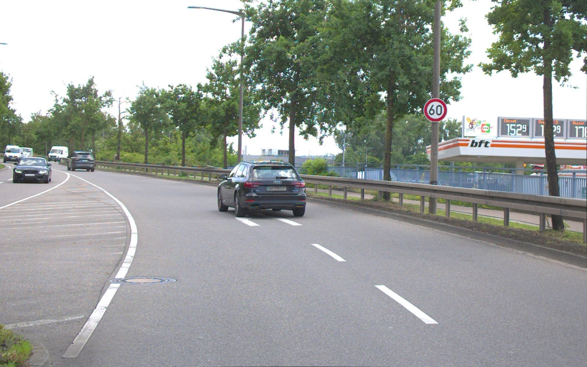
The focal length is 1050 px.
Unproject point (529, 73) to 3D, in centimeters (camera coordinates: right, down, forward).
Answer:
(473, -210, 2085)

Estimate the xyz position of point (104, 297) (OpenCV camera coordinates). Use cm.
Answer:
(-223, 139, 1248)

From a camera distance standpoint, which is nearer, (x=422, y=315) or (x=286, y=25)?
(x=422, y=315)

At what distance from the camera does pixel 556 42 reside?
726 inches

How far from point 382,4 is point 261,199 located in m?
8.11

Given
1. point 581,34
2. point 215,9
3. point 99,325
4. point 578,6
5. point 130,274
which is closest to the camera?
point 99,325

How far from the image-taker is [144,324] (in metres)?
10.3

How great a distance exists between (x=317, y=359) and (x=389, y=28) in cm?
2324

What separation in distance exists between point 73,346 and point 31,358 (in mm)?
1624

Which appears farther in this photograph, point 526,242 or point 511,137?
point 511,137

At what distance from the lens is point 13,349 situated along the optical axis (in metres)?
8.15

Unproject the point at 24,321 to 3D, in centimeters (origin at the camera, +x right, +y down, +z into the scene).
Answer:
(-273, 144, 1069)

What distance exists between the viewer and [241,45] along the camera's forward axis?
43.2 m

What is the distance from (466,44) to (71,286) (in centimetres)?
1998

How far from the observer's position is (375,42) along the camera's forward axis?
31.1 m

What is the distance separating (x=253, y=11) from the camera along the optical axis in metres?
44.2

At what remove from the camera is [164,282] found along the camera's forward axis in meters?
13.9

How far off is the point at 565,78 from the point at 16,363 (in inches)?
518

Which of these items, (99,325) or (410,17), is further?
(410,17)

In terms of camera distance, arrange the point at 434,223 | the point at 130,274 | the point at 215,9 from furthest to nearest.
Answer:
the point at 215,9
the point at 434,223
the point at 130,274

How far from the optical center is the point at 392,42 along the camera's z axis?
1256 inches

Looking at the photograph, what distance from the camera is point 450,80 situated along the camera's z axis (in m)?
31.8

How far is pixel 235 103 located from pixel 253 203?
29025mm
